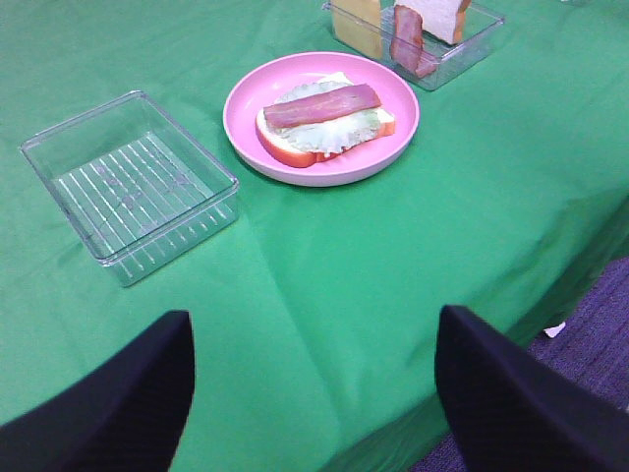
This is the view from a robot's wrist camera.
**Please give distance of the tray at pixel 141,191 from the bacon strip at pixel 346,100. No need to be exact. Reply in plain English.**
That's roughly 235 mm.

**In terms of distance to the camera, which is greater: the yellow cheese slice or the green cloth? Reply in plain English.**
Looks like the yellow cheese slice.

**Can you tell how far the bacon strip at pixel 346,100 is from the camera? No need to be exact. Reply in plain English.**
Estimated at 525 mm.

**What's the real length of the bacon strip at pixel 346,100, longest dimension? No need to be exact. Reply in plain English.**
126 mm.

**Find the depth of the tray at pixel 141,191. No need to be exact. Reply in plain English.**
I'd estimate 491 mm.

